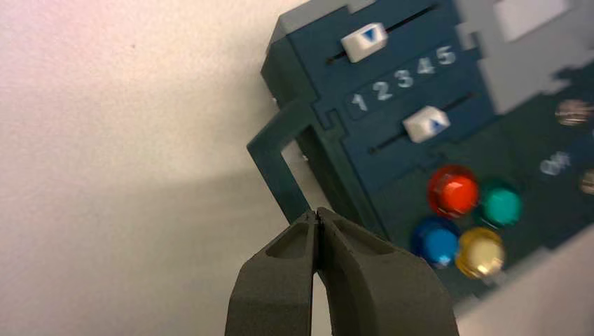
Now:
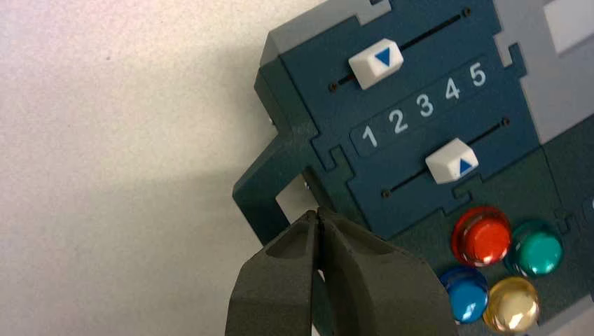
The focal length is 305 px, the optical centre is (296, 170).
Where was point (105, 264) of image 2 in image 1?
[122, 232]
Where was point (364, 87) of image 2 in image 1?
[354, 61]
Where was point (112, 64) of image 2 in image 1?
[136, 51]
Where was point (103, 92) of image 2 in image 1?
[127, 75]
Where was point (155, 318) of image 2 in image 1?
[165, 284]
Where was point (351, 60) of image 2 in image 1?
[343, 39]
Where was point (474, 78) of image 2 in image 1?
[440, 58]
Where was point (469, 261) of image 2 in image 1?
[443, 212]
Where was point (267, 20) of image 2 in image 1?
[270, 17]
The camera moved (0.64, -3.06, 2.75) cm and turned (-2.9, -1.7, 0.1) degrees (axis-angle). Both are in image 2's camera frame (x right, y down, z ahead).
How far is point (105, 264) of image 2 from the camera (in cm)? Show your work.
Match in image 1: (122, 232)
Lens distortion: small
Corrected for the turn = (122, 232) rotated by (2.9, 1.7, -0.1) degrees = (135, 215)
Parallax in y = 215 - 264 = -49 px
Pixels from centre = 215 - 170 = 45 px
Depth = (focal length * move down - pixels from centre * move ahead) / parallax = (305 * (-3.06) - 45 * 2.75) / (-49) = (-933.3 - 123.75) / (-49) = -1057.05 / (-49) = 21.6 cm
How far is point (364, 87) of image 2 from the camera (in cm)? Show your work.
Match in image 1: (354, 61)
Lens distortion: small
Corrected for the turn = (354, 61) rotated by (2.9, 1.7, -0.1) degrees = (364, 42)
Parallax in y = 42 - 87 = -45 px
Pixels from centre = 42 - 170 = -128 px
Depth = (focal length * move down - pixels from centre * move ahead) / parallax = (305 * (-3.06) - (-128) * 2.75) / (-45) = (-933.3 - (-352)) / (-45) = -581.3 / (-45) = 12.9 cm
